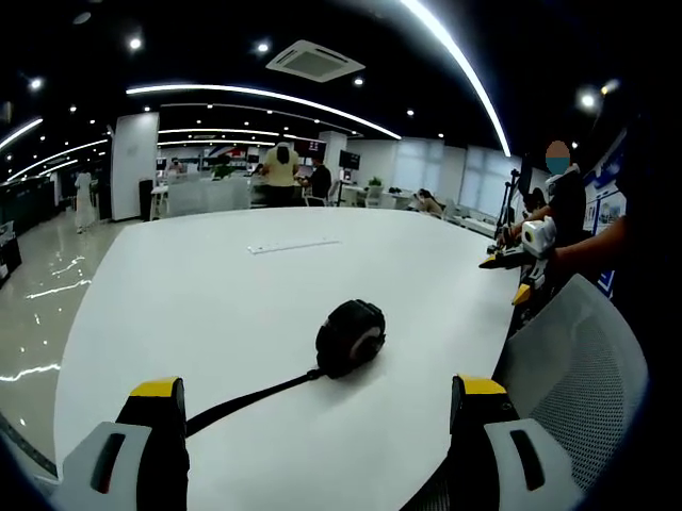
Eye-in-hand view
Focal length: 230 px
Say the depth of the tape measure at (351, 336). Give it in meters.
The depth is 0.227m.
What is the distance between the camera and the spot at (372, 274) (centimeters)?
Maybe 52.2cm.
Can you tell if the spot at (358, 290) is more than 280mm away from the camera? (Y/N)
Y
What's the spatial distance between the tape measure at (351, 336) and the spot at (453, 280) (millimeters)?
Around 457mm.
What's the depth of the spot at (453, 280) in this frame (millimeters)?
I'd estimate 554mm.
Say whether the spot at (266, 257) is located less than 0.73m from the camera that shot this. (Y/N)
Y
